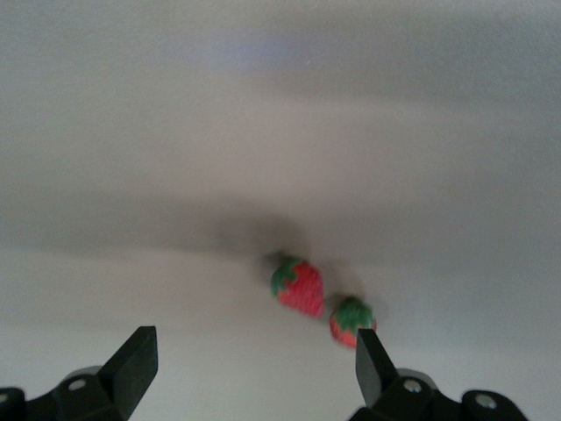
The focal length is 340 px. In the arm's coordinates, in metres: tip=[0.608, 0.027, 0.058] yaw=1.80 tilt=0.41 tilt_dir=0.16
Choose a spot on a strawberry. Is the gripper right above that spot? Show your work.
Strawberry: pixel (296, 282)
Where the gripper would land: (267, 252)
Error right in the image ≈ 0.018 m
Error up in the image ≈ -0.005 m
Image right, in the arm's axes = (cos(yaw), sin(yaw)) = (cos(1.80), sin(1.80)) = (-0.227, 0.974)
Image up, in the arm's axes = (-sin(yaw), cos(yaw)) = (-0.974, -0.227)
Move = error right * image right + error up * image up = 0.018 * (-0.227, 0.974) + (-0.005) * (-0.974, -0.227) = (0.001, 0.019) m
Target = tip + move = (0.608, 0.027) + (0.001, 0.019) = (0.609, 0.046) m
Length of the move = sqrt(0.001^2 + 0.019^2) = 0.019 m
Lined up (within 0.02 m)? 0.019 < 0.02, so yes
